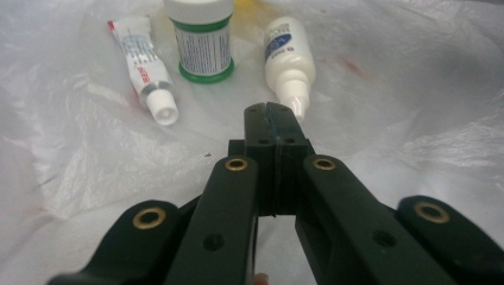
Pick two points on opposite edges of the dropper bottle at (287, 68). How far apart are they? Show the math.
Real span ≈ 3.2 cm
Edge pixels: (265, 68), (315, 68)
Span in the image = 315 - 265 = 50 px
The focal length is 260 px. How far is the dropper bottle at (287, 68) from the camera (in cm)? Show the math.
Distance from the camera = focal length · real span / span in the image = 260 · 3.2 / 50 = 16.6 cm
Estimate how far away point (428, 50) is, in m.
0.219
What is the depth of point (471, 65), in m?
0.208
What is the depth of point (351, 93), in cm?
17.9
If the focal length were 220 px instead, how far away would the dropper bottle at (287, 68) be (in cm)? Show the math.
Distance from the camera = focal length · real span / span in the image = 220 · 3.2 / 50 = 14.1 cm
